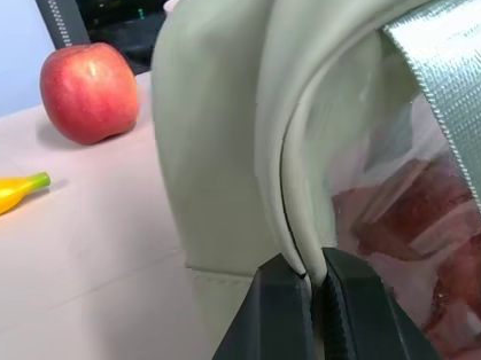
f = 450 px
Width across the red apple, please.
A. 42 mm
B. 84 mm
B
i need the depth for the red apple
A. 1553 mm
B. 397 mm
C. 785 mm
B
